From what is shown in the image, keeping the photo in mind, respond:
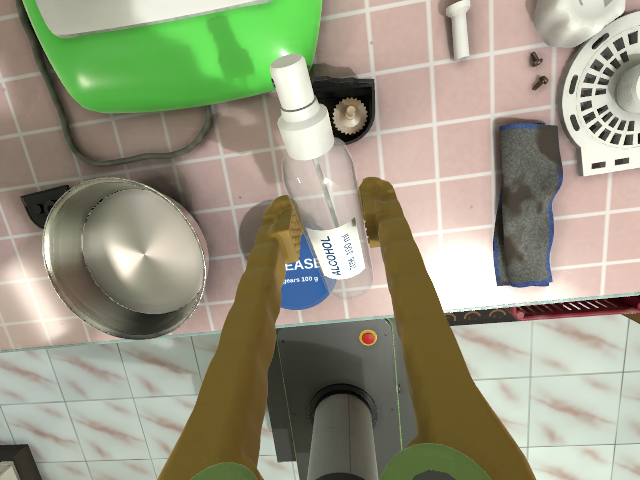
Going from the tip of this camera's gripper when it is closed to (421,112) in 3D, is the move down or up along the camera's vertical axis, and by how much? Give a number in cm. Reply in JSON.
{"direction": "up", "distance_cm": 9.2}

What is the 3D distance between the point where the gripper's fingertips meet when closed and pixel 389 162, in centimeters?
12.7

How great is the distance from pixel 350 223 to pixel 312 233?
0.066ft

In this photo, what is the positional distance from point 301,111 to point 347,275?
0.099 meters

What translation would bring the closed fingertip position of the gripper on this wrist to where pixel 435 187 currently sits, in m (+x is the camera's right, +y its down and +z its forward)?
(0.099, -0.030, 0.103)

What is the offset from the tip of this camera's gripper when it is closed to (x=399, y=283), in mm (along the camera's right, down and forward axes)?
(18, 30, -82)

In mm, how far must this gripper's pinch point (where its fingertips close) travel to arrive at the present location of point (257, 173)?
136

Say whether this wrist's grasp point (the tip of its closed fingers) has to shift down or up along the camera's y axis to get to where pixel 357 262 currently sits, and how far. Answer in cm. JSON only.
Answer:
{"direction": "down", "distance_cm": 3.0}

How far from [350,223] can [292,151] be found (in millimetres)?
47

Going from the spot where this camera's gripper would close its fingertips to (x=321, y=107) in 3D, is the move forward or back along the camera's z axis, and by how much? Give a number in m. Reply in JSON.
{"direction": "back", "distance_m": 0.048}

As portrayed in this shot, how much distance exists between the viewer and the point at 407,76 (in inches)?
10.12

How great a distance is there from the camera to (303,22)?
0.747ft

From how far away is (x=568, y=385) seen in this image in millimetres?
1070

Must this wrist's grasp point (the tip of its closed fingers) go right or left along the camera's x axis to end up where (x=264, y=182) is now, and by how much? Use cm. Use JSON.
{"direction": "left", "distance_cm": 5.8}

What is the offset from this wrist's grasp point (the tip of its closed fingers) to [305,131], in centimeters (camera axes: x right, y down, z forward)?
(-1.1, -2.5, -5.2)

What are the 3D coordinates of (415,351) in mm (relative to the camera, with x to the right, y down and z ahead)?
(21, 25, 68)

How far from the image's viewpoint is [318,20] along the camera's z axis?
23.7 centimetres

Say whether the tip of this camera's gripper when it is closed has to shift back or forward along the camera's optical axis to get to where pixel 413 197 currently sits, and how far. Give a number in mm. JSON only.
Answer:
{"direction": "forward", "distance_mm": 107}

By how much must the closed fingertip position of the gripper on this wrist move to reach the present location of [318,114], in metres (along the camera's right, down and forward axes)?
(-0.006, -0.032, -0.051)

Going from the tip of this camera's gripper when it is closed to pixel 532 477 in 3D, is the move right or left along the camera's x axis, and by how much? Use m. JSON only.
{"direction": "right", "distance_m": 0.026}
